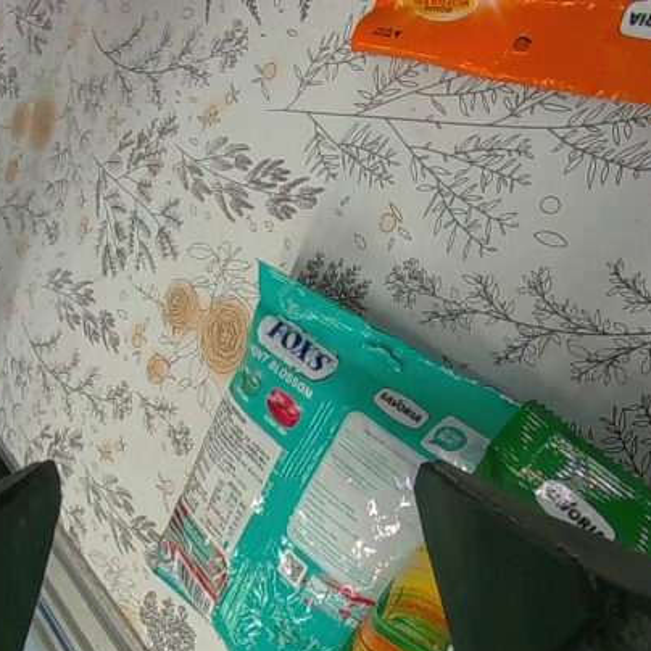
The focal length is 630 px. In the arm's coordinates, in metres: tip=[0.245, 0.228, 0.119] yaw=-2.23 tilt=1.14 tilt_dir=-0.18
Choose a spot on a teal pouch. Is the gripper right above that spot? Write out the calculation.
Teal pouch: pixel (294, 524)
Where the gripper would land: (461, 459)
Error right in the image ~ -0.056 m
Error up in the image ~ -0.026 m
Image right, in the arm's axes = (cos(yaw), sin(yaw)) = (cos(-2.23), sin(-2.23)) = (-0.612, -0.790)
Image up, in the arm's axes = (-sin(yaw), cos(yaw)) = (0.790, -0.612)
Move = error right * image right + error up * image up = -0.056 * (-0.612, -0.790) + (-0.026) * (0.790, -0.612) = (0.014, 0.060) m
New position = tip + move = (0.245, 0.228) + (0.014, 0.060) = (0.259, 0.288) m
Length of the move = sqrt(0.014**2 + 0.060**2) = 0.062 m
Lined up (within 0.02 m)? 0.062 >= 0.02, so no
